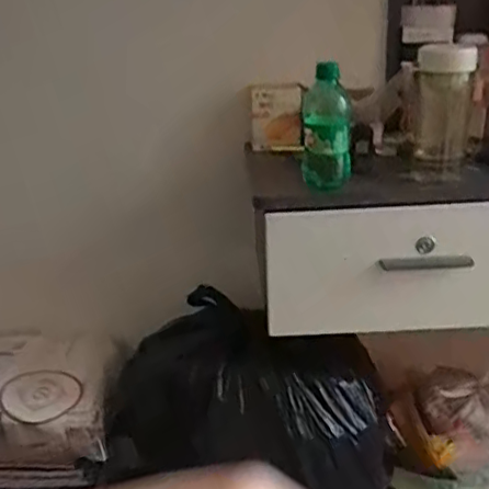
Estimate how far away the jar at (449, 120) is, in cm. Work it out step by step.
Endpoints: (449, 43), (432, 180)
Physical size ≈ 19.1 cm
Apparent size = √((449 - 432)² + (180 - 43)²) = 138 px
Focal length ≈ 660 px
Depth = focal length · physical size / apparent size = 660 · 19.1 / 138 = 91.3 cm
